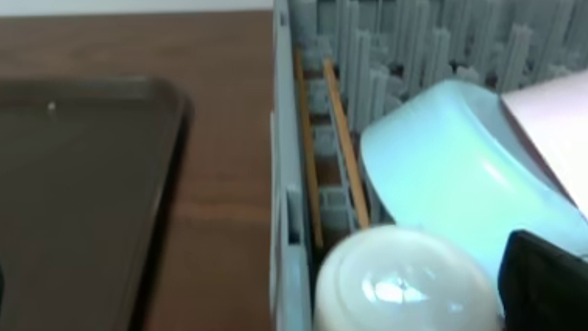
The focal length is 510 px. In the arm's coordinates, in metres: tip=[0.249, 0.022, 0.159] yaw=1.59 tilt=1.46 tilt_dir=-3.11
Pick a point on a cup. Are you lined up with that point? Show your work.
Cup: pixel (401, 308)
Where the gripper would land if it went straight down: below the picture
Offset right in the picture: about 0.046 m
Offset up in the picture: about 0.040 m
Picture right, in the arm's axes = (cos(yaw), sin(yaw)) = (cos(1.59), sin(1.59)) = (-0.019, 1.000)
Picture up, in the arm's axes = (-sin(yaw), cos(yaw)) = (-1.000, -0.019)
Move = offset right * picture right + offset up * picture up = 0.046 * (-0.019, 1.000) + 0.040 * (-1.000, -0.019) = (-0.041, 0.045) m
Goal = tip + move = (0.249, 0.022) + (-0.041, 0.045) = (0.208, 0.067) m
Distance to move = sqrt((-0.041)^2 + 0.045^2) = 0.061 m
Lined up (within 0.02 m)? 0.061 >= 0.02, so no
